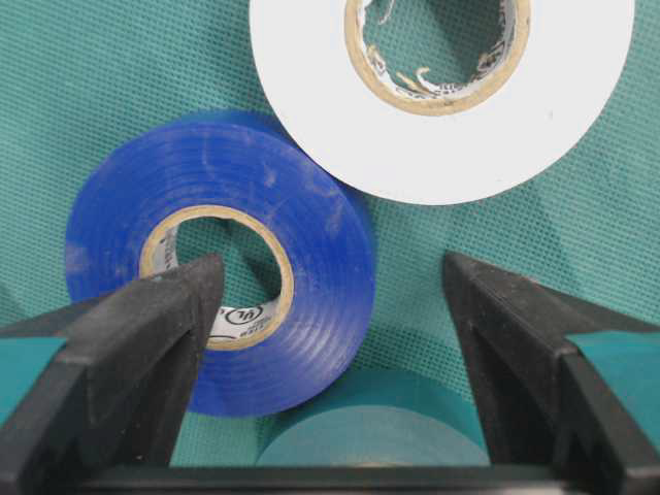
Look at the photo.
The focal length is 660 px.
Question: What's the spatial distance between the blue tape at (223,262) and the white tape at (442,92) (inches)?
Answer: about 2.7 inches

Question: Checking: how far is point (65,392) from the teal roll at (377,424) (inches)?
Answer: about 3.7 inches

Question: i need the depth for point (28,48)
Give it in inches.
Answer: about 6.3 inches

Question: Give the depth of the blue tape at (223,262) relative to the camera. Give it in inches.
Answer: about 6.6 inches

